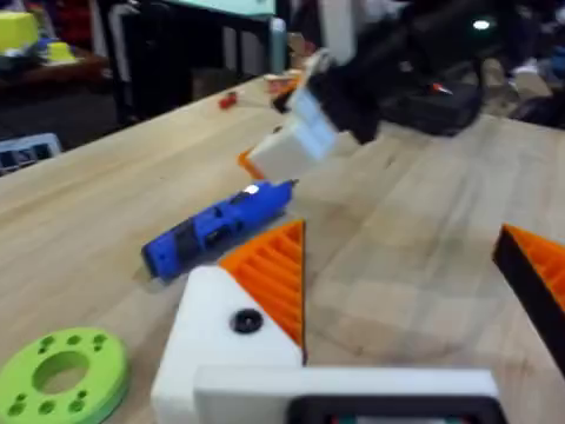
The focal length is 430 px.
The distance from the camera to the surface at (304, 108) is 327 mm.
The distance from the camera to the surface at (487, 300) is 421 mm.
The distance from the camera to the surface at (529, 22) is 282 mm.
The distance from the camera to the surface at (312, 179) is 622 mm.
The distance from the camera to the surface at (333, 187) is 604 mm.
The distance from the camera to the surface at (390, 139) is 755 mm.
